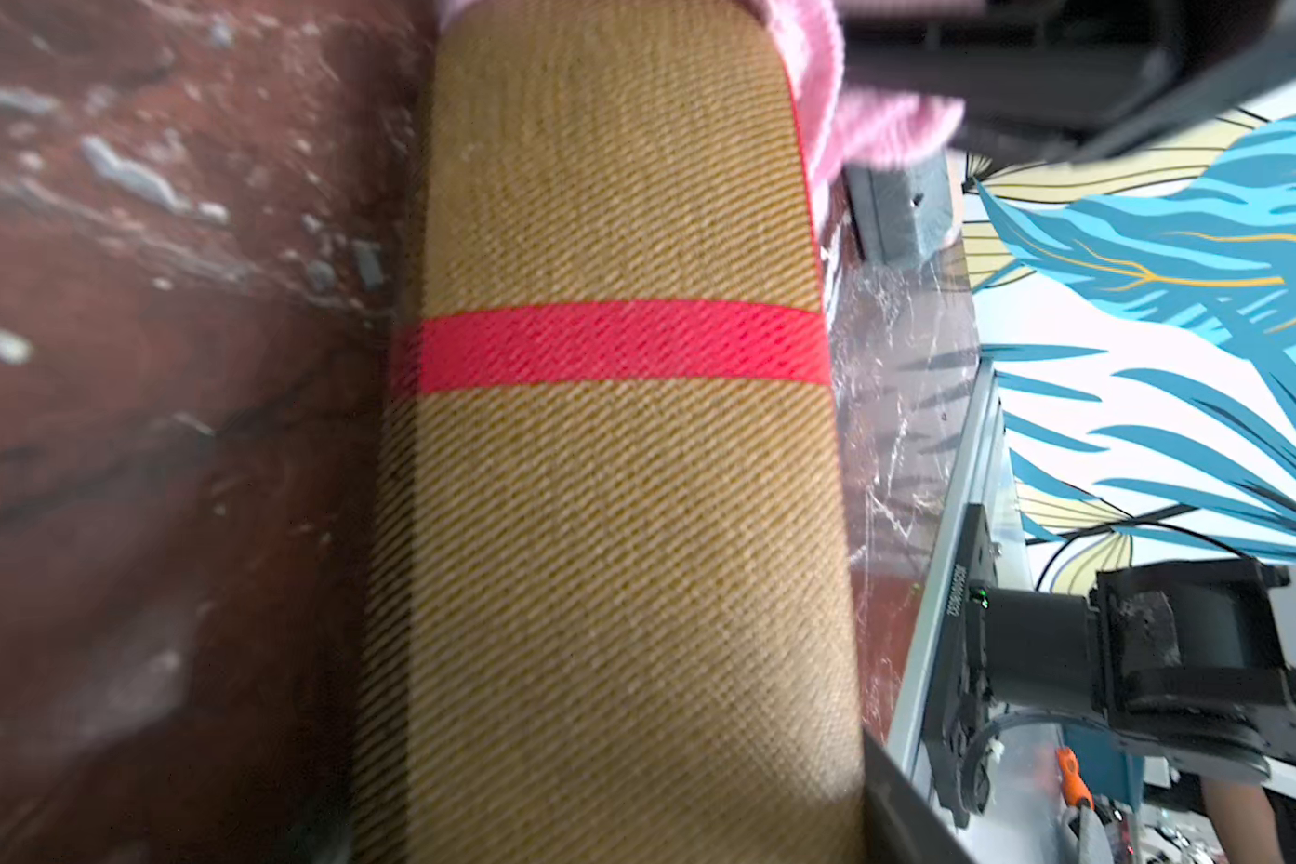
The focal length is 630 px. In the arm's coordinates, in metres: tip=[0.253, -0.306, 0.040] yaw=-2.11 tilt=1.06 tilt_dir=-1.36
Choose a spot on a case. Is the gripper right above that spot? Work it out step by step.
Case: at (619, 489)
Spot straight below the gripper: (488, 685)
Offset right in the image ≈ -0.022 m (measured in the arm's xy plane; from this camera angle, the point appears right of the landing spot)
Offset up in the image ≈ 0.032 m
Image right, in the arm's axes = (cos(yaw), sin(yaw)) = (cos(-2.11), sin(-2.11)) = (-0.513, -0.858)
Image up, in the arm's axes = (-sin(yaw), cos(yaw)) = (0.858, -0.513)
Move = offset right × image right + offset up × image up = -0.022 × (-0.513, -0.858) + 0.032 × (0.858, -0.513) = (0.039, 0.002) m
Goal = tip + move = (0.253, -0.306) + (0.039, 0.002) = (0.292, -0.304) m
Length of the move = √(0.039² + 0.002²) = 0.039 m
Lined up (within 0.02 m)? 0.039 ≥ 0.02, so no
